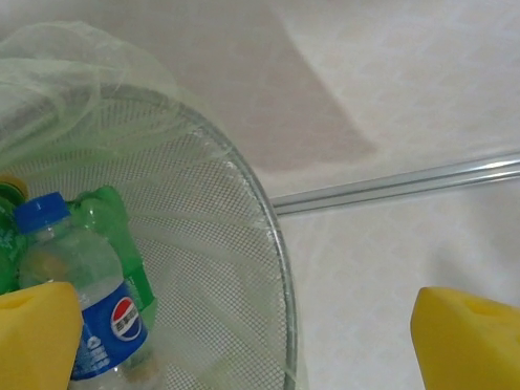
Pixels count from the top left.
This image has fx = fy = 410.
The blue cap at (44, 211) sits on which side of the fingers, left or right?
Left.
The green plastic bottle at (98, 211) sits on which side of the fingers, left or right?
Left.
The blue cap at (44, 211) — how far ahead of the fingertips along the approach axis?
13.1 centimeters.
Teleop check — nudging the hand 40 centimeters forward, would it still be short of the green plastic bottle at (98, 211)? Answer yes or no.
No.
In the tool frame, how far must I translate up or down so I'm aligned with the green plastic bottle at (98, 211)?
10.0 centimeters down.
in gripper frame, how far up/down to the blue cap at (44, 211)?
6.4 centimeters down.
